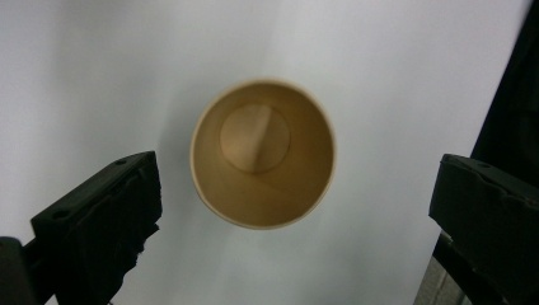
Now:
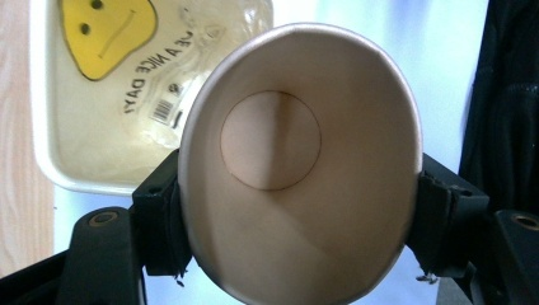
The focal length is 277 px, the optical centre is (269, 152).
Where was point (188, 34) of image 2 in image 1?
out of view
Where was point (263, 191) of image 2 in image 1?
moved
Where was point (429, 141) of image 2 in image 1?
[468, 18]
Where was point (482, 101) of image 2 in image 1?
out of view
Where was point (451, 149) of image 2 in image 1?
[500, 38]
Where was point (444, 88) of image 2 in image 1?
out of view
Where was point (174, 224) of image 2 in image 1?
on the gripper
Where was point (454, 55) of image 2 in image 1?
out of view
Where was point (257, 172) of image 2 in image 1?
moved
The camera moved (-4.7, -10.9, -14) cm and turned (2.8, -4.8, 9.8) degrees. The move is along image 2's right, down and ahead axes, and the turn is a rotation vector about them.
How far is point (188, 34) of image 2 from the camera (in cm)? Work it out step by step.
Same point in image 1: out of view, so can't triangulate
Depth by eye ≈ 25.0 cm
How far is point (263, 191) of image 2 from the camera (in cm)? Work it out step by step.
Same point in image 1: it moved, so can't triangulate
Depth by eye ≈ 15.1 cm
